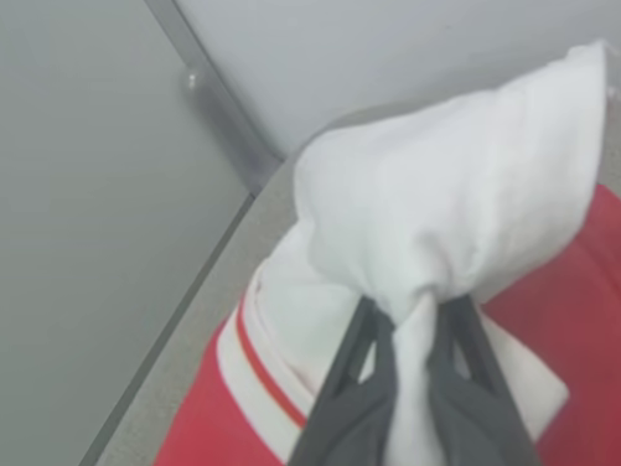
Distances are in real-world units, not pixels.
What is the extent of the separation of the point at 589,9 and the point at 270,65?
1.135 ft

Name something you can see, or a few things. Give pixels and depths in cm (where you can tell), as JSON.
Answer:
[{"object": "garment", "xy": [448, 181]}, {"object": "metal corner strip", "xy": [162, 13], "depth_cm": 61.3}]

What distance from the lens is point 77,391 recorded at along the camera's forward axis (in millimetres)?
619

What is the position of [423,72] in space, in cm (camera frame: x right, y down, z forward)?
(10.4, -15.0, 56.3)

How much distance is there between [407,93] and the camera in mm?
594

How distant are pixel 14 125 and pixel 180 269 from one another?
22.6 cm

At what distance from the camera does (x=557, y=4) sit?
1.439 ft

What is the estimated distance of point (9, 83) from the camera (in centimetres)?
51.6

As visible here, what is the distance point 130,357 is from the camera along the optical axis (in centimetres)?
66.1

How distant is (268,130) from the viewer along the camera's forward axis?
765 millimetres

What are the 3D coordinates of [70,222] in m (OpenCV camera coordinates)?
(-0.204, -0.008, 0.580)

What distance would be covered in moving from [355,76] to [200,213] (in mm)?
228

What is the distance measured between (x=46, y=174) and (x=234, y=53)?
23.6 centimetres

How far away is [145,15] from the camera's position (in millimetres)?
600

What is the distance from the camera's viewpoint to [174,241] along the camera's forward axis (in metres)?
0.681
